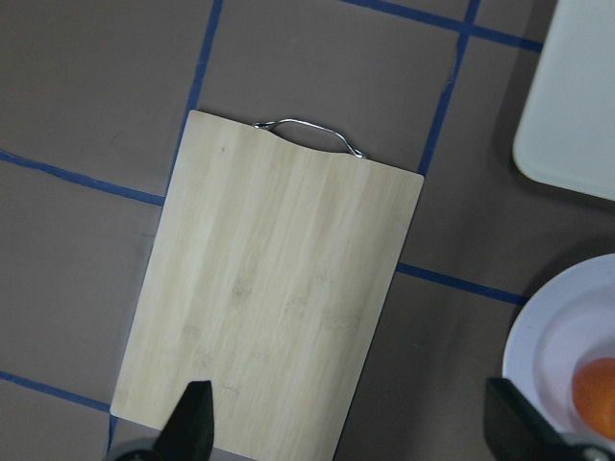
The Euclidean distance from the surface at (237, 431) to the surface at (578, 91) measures 48.5 centimetres.
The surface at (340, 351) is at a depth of 46.0 centimetres.
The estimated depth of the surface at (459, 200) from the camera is 44.7 centimetres.
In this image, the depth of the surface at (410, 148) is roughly 44.6 centimetres.
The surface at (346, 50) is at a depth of 44.1 centimetres.
